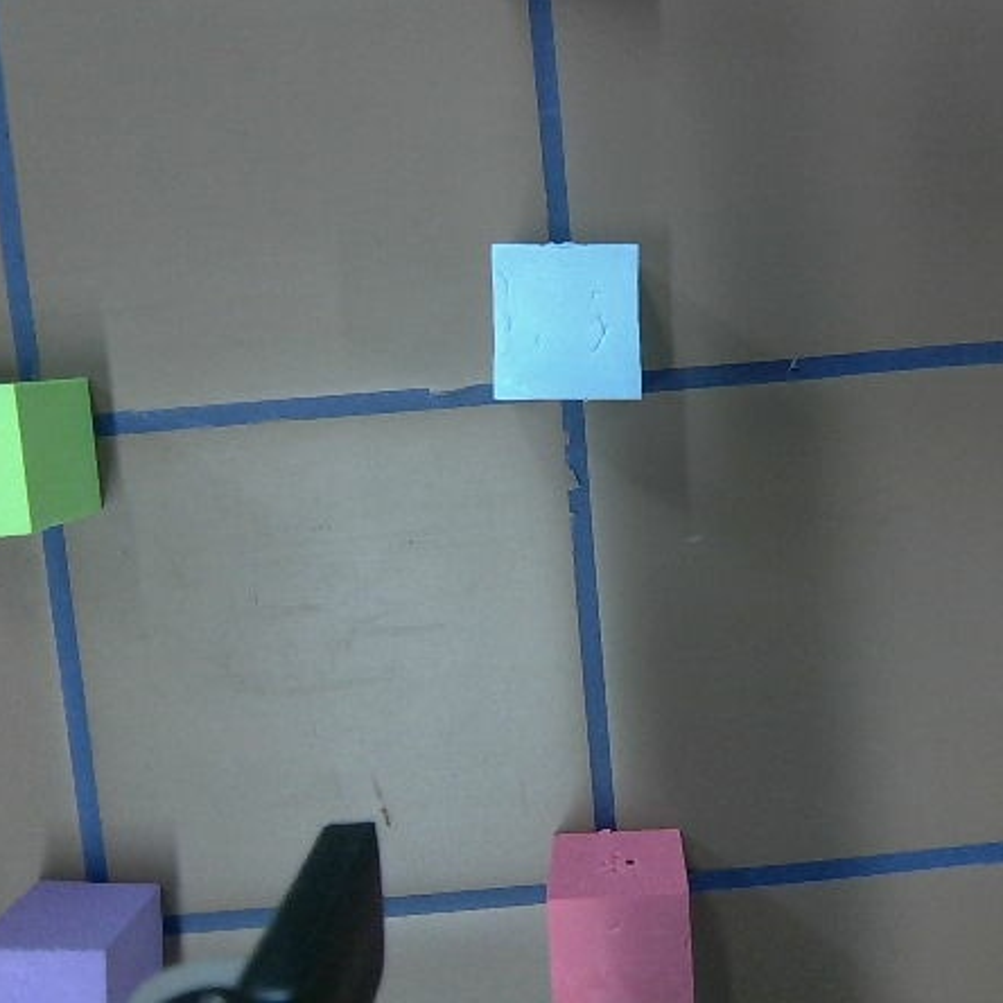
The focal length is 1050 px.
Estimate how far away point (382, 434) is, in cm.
47.5
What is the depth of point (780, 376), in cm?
47.5
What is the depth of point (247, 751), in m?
0.489
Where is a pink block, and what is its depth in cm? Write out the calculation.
Position in the image: (617, 900)
Edges: (550, 920), (687, 915)
Size in pixels = sqrt((687 - 550)^2 + (920 - 915)^2) = 137 px
Real size ≈ 5.8 cm
Distance from the camera = focal length * real size / size in pixels = 1050 * 5.8 / 137 = 44.5 cm
